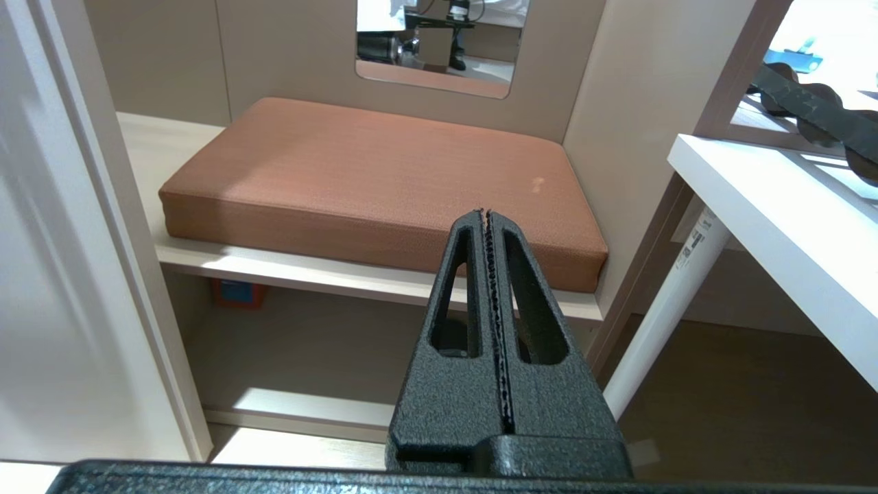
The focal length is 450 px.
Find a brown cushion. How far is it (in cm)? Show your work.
Position in the image: (384, 165)
Edge pixels: (188, 160), (598, 226)
Apparent span = √((598 − 188)² + (226 − 160)²) = 415 px
Actual span ≈ 66.9 cm
Depth = focal length × actual span ÷ apparent span = 450 × 66.9 ÷ 415 = 72.5 cm
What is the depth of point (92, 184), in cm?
47.4
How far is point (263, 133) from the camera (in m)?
0.815
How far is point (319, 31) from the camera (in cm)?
91.1
